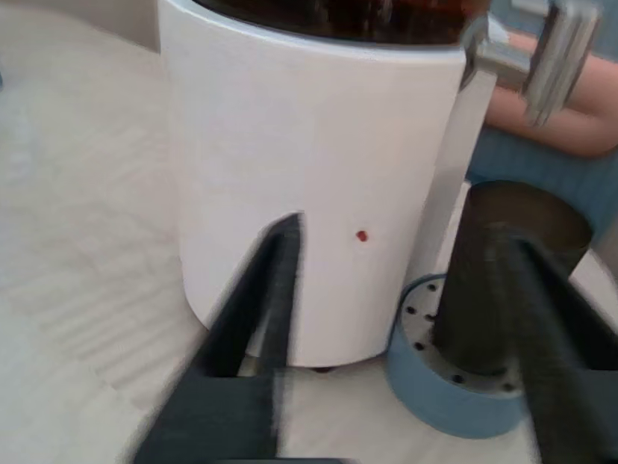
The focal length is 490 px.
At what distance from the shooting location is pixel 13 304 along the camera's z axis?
1.357ft

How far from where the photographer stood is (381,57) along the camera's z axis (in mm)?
227

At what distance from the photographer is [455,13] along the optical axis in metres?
0.245

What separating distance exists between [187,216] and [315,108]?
13.5 cm

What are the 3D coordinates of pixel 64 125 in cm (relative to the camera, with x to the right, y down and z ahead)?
(-31.7, -13.9, 67.1)

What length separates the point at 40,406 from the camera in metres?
0.339

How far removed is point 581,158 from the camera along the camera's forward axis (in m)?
1.094

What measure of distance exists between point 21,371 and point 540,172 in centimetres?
114.4

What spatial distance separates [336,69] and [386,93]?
2.7cm

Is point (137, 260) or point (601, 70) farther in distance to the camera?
point (601, 70)

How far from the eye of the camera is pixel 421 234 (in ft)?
1.058

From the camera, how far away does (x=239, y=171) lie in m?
0.278

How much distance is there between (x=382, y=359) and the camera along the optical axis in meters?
0.387

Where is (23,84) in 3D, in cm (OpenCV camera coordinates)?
(-41.7, -21.6, 76.0)

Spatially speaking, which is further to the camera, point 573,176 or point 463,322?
point 573,176

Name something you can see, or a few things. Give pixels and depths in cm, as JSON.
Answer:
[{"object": "tap", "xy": [558, 56], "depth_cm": 23.1}, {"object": "cup", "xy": [472, 296], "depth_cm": 28.7}]

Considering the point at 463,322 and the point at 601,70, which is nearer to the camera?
the point at 463,322

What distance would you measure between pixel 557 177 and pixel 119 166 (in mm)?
998
